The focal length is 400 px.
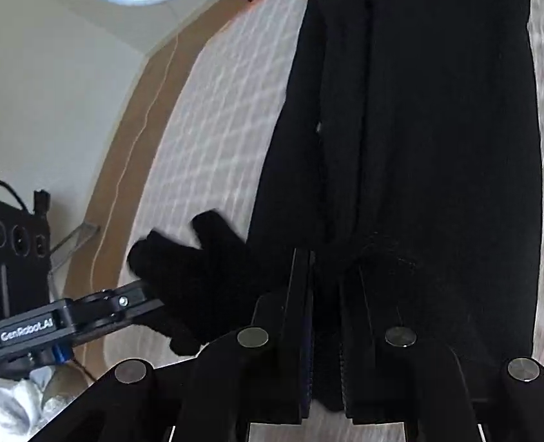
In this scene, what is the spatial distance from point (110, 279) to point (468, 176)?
1.623 metres

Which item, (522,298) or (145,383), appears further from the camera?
(522,298)

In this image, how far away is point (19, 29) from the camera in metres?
1.947

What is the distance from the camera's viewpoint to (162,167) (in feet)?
2.010

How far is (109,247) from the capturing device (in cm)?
170.2

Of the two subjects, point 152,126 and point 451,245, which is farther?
point 152,126

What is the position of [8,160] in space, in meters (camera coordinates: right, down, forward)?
(-1.642, -0.291, 2.035)

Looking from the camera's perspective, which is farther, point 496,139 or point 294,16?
point 294,16

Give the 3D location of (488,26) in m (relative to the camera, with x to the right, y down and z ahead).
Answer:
(0.119, -0.105, 0.175)

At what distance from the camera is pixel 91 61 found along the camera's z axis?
7.451 ft

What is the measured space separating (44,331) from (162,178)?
0.446m

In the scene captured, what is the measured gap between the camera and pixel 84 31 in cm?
219.9

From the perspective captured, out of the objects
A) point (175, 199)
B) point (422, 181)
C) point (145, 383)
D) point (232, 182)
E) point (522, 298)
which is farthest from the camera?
point (175, 199)

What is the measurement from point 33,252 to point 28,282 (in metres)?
0.018

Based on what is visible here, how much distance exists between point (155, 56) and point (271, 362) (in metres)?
2.650

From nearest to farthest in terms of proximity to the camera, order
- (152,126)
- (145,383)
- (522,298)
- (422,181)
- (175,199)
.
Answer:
(145,383) < (522,298) < (422,181) < (175,199) < (152,126)

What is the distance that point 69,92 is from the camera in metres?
2.223

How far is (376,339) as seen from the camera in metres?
0.084

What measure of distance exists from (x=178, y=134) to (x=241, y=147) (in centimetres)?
24.5

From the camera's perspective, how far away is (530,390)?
60mm

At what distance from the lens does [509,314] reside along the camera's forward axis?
0.460ft

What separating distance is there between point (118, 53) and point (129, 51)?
0.263 ft

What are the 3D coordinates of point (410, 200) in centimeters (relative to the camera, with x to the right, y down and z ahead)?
(6.9, -0.9, 18.9)
